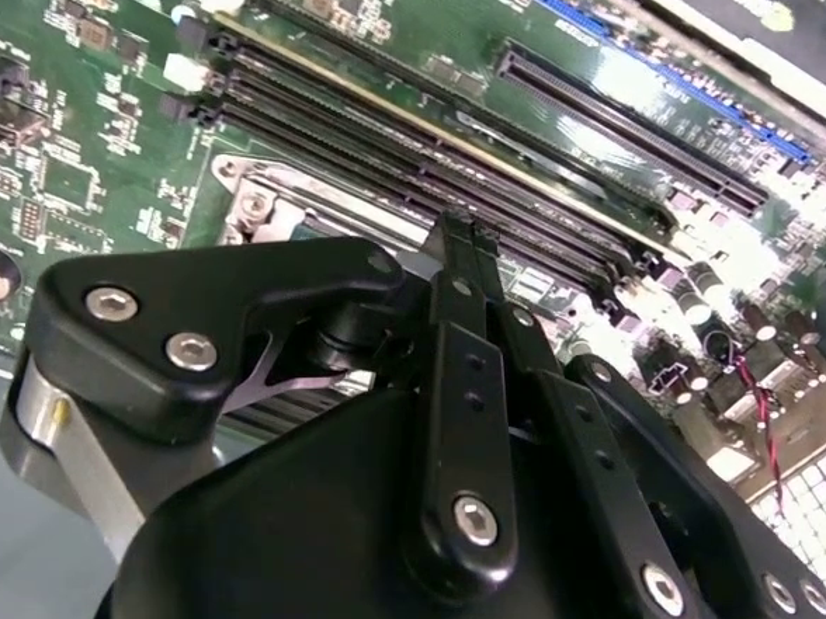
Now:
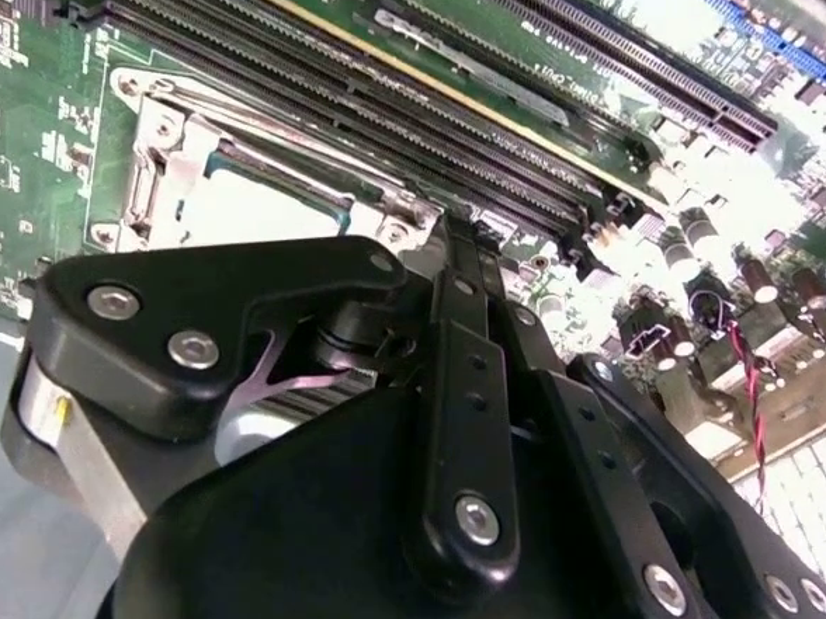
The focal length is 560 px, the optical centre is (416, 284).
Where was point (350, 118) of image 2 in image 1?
[419, 194]
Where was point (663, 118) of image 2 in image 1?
[675, 190]
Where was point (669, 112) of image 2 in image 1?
[680, 186]
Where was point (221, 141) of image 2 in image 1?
[306, 215]
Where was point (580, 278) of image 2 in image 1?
[614, 324]
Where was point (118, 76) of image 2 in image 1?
[219, 161]
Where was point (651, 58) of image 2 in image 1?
[666, 144]
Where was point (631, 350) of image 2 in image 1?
[653, 386]
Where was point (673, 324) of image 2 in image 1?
[688, 363]
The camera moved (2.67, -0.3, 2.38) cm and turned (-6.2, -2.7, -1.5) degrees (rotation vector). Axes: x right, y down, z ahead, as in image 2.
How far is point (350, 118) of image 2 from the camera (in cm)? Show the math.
In image 1: (419, 194)
Lens distortion: small
Corrected for the turn = (419, 194) rotated by (6.2, 2.7, 1.5) degrees = (449, 131)
Shift in x = 449 - 350 = 99 px
Pixels from centre = 449 - 416 = 33 px
Depth = (focal length * move right - pixels from centre * move ahead) / shift = (560 * 2.67 - 33 * 2.38) / 99 = (1495.2 - 78.54) / 99 = 1416.66 / 99 = 14.3 cm
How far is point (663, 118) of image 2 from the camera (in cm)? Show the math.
In image 1: (675, 190)
Lens distortion: small
Corrected for the turn = (675, 190) rotated by (6.2, 2.7, 1.5) degrees = (718, 131)
Shift in x = 718 - 663 = 55 px
Pixels from centre = 718 - 416 = 302 px
Depth = (focal length * move right - pixels from centre * move ahead) / shift = (560 * 2.67 - 302 * 2.38) / 55 = (1495.2 - 718.76) / 55 = 776.44 / 55 = 14.1 cm
